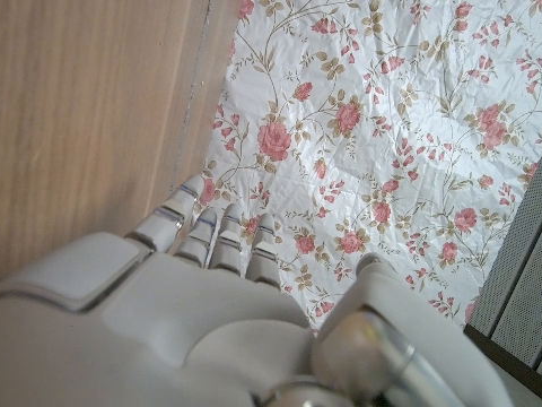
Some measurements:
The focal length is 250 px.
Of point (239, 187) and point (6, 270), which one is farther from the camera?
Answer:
Probably point (239, 187).
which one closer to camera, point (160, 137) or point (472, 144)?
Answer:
Point (160, 137) sits closer.
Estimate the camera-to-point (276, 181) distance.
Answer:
23.6 inches, roughly.
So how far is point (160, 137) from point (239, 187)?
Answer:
About 14.4 inches apart.
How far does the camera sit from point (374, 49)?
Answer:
I'd say 23.3 inches.
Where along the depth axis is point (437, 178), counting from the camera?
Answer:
I'd estimate 25.9 inches.
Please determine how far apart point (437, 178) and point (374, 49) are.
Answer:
Somewhere around 12.6 inches.
